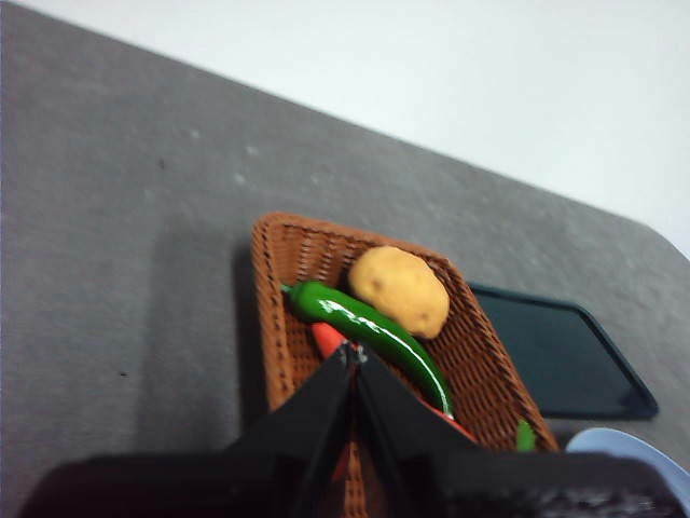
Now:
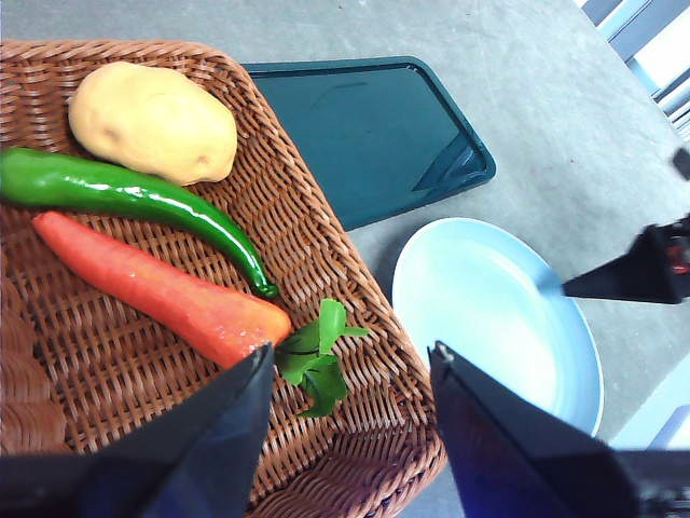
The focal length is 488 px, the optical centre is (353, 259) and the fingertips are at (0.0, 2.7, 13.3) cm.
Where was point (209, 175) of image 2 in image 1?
[425, 331]
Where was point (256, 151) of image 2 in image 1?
[459, 324]
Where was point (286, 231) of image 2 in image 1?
[477, 385]
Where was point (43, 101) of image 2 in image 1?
[331, 262]
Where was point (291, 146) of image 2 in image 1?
[489, 323]
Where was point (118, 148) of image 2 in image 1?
[376, 294]
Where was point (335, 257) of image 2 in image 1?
[519, 412]
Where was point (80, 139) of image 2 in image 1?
[353, 284]
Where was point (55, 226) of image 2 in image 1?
[326, 331]
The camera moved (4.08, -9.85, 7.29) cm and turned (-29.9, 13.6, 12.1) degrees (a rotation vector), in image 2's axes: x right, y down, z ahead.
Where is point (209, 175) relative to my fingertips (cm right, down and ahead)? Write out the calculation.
In image 1: (425, 331)
Lens distortion: small
Without the rotation = (425, 331) rotated by (29.9, -13.6, -12.1) degrees = (293, 63)
Disparity in y = 63 − 175 = -112 px
Pixels from centre = 63 − 259 = -196 px
Depth = (focal length × move down − pixels from centre × move ahead) / disparity = (488 × (-9.85) − (-196) × 7.29) / (-112) = (-4806.8 − (-1428.84)) / (-112) = -3377.96 / (-112) = 30.2 cm
Right of the camera = (x − centre x) × depth / focal length = (209 − 353) × 30.2 / 488 = -8.9 cm
Down from the camera = (y − centre y) × depth / focal length = (175 − 259) × 30.2 / 488 = -5.2 cm
Offset = (right, down, depth) − fingertips = (-8.9, -5.2, 30.2) − (0.0, 2.7, 13.3) = (-8.9, -7.9, 16.9) cm
Between the fingers? no
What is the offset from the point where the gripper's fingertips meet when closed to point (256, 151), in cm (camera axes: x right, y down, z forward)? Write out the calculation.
In image 1: (459, 324)
Lens distortion: small
Without the rotation = (459, 324) rotated by (29.9, -13.6, -12.1) degrees = (327, 48)
Disparity in y = 48 − 151 = -103 px
Pixels from centre = 48 − 259 = -211 px
Depth = (focal length × move down − pixels from centre × move ahead) / disparity = (488 × (-9.85) − (-211) × 7.29) / (-103) = (-4806.8 − (-1538.19)) / (-103) = -3268.61 / (-103) = 31.7 cm
Right of the camera = (x − centre x) × depth / focal length = (256 − 353) × 31.7 / 488 = -6.3 cm
Down from the camera = (y − centre y) × depth / focal length = (151 − 259) × 31.7 / 488 = -7.0 cm
Offset = (right, down, depth) − fingertips = (-6.3, -7.0, 31.7) − (0.0, 2.7, 13.3) = (-6.3, -9.7, 18.4) cm
Between the fingers? no
